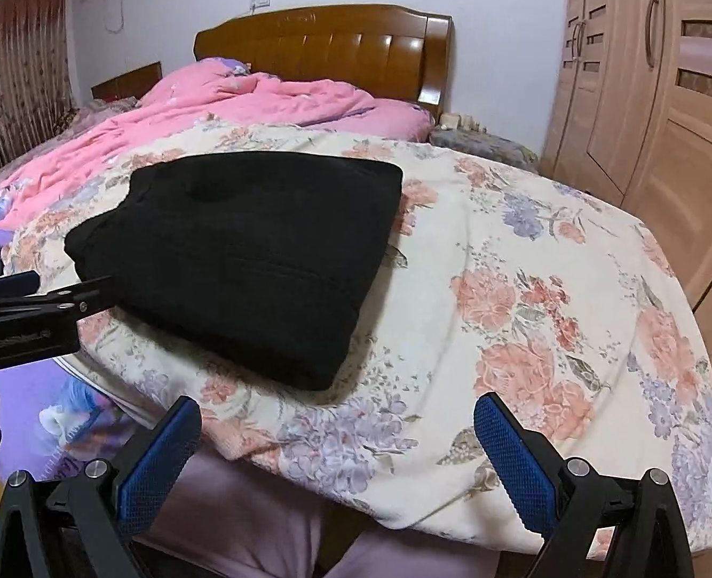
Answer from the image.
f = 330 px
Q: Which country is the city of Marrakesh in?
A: Morocco
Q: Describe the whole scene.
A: A folded black cloth item lies on a bed covered with a floral sheet, with a pink blanket near the wooden headboard. Wooden cabinets stand on the right and a patterned curtain hangs on the far left. Black gripper jaws with blue pads reach in from the bottom of the view.
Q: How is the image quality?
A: The picture is reasonably clear and evenly lit, with wide-angle distortion.
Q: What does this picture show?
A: It shows a gripper's view of a bedroom, with a folded black cloth item on a floral-covered bed.
Q: depth from camera for the pink quilt at pixel [252, 103]
Use millimetres. Format: JSON
A: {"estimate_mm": 1082}
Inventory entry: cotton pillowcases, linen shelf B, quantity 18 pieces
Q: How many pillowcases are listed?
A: The entry lists 18 pieces.
Q: Which is more close to camera, the point at [262, 340] or the floral bedspread at pixel [524, 295]? Format: JSON
A: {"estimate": "point at [262, 340]"}
Q: Could you estimate how far the wooden headboard at pixel [327, 45] is from the camera? Use millimetres. Format: JSON
A: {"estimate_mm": 1509}
